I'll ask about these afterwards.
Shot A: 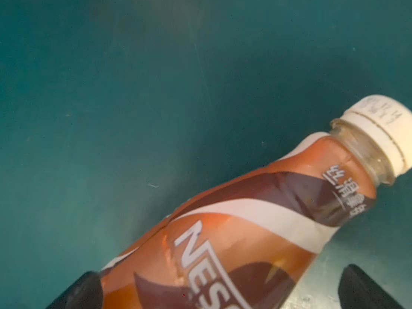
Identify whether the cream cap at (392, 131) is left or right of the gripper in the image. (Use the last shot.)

Right

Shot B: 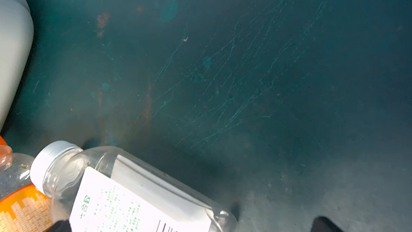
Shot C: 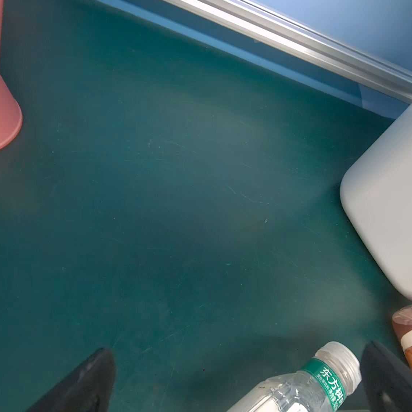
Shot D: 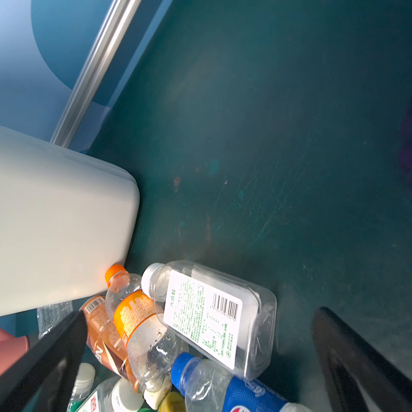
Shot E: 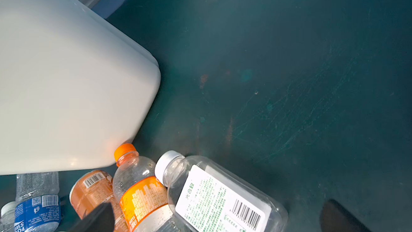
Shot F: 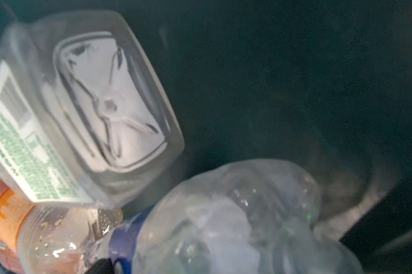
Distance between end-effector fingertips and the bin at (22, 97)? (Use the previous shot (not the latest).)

0.212 meters

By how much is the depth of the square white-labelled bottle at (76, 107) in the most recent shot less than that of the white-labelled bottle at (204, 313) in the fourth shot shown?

0.147 meters

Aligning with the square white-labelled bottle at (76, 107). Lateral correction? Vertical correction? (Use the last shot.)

Left: 0.042 meters, up: 0.062 meters

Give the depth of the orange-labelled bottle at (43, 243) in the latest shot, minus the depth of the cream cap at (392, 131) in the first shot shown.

0.059 meters

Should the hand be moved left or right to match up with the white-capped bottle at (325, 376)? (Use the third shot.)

Right

